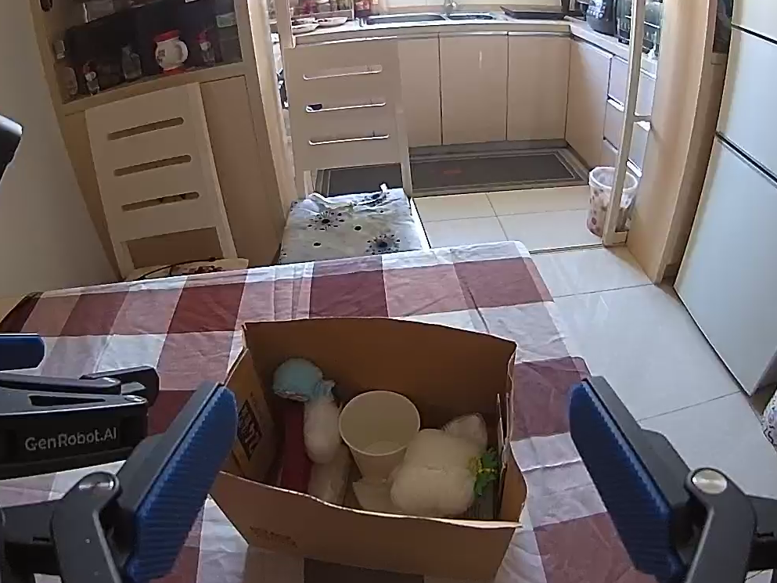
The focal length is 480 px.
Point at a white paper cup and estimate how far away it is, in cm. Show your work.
Pixel: (378, 423)
Edge pixels: (349, 449), (418, 411)
Span in the image = √((418 - 349)² + (449 - 411)²) = 79 px
True span ≈ 7.0 cm
Depth = focal length × true span / span in the image = 480 × 7.0 / 79 = 42.5 cm
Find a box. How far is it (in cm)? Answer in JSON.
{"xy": [447, 371], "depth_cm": 39.5}
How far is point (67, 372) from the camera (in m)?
0.543
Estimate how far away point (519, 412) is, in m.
0.487
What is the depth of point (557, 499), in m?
0.397
